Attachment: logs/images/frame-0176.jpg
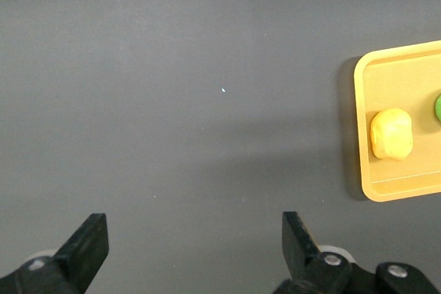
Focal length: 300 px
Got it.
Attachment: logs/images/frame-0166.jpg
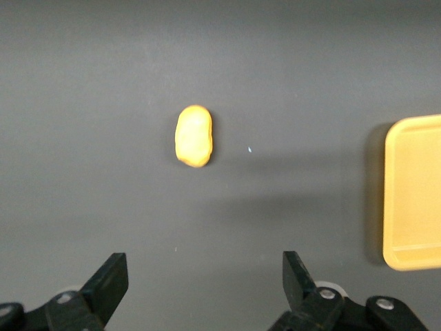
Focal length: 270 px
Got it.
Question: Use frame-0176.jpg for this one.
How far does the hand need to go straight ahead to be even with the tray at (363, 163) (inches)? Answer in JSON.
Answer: {"estimate_in": 14.0}

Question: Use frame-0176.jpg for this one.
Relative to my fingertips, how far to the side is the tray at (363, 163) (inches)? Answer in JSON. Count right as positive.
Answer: {"right_in": 10.6}

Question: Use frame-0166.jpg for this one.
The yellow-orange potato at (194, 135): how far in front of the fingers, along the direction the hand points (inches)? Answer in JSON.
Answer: {"estimate_in": 9.7}

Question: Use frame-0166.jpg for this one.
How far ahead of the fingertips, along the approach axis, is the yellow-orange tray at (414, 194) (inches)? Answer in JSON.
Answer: {"estimate_in": 11.5}

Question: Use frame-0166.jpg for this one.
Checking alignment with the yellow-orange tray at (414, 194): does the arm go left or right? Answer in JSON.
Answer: {"estimate": "right"}

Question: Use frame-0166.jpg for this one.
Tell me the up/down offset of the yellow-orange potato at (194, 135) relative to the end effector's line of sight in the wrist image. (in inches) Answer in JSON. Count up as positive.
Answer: {"up_in": 3.6}

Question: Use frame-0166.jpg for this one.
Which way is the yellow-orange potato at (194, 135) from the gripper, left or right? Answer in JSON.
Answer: {"estimate": "left"}

